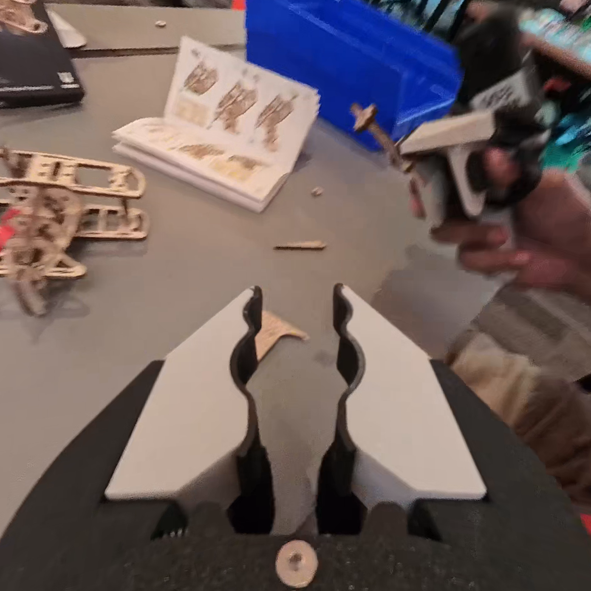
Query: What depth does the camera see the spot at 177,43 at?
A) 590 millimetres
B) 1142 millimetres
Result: A
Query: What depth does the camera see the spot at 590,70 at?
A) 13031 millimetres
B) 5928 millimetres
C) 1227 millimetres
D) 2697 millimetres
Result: C
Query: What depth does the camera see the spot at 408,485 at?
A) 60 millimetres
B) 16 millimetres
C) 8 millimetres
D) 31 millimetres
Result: A
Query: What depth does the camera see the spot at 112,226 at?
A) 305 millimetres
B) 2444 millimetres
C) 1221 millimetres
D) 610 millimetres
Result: A
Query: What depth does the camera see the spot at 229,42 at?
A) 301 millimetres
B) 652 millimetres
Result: B
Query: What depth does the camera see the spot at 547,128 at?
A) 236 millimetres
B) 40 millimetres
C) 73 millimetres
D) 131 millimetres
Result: A
